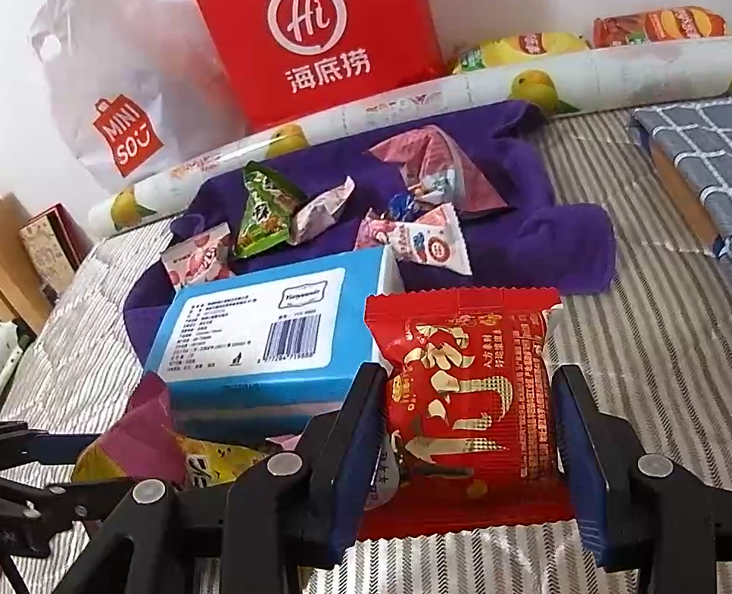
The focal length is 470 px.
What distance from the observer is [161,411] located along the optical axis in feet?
0.754

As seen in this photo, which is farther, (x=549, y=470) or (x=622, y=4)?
(x=622, y=4)

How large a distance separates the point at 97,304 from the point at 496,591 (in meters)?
0.491

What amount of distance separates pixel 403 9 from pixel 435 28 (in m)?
0.140

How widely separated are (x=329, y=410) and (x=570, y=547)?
12.7 cm

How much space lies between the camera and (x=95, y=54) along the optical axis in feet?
1.361

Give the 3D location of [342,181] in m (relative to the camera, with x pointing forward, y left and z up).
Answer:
(0.439, 0.024, 0.109)

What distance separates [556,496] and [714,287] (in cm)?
21.3

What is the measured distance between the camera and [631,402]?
199 mm

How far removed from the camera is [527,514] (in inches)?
3.61

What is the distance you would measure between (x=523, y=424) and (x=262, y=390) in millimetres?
153

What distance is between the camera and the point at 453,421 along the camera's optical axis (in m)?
0.100

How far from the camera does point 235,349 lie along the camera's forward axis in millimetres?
240

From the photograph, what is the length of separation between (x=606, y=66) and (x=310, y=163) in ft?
0.998

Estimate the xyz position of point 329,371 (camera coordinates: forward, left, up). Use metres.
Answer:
(0.209, 0.017, -0.034)

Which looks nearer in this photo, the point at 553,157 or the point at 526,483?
the point at 526,483

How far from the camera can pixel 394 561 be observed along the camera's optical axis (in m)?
0.191

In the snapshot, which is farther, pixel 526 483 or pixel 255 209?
pixel 255 209

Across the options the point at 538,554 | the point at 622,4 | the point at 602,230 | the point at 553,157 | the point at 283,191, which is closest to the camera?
the point at 538,554

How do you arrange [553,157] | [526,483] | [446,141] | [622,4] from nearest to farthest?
[526,483], [446,141], [553,157], [622,4]

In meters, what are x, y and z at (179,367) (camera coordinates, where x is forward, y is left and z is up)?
(0.248, 0.107, -0.040)

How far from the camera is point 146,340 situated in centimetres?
34.3

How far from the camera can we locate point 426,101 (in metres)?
0.408
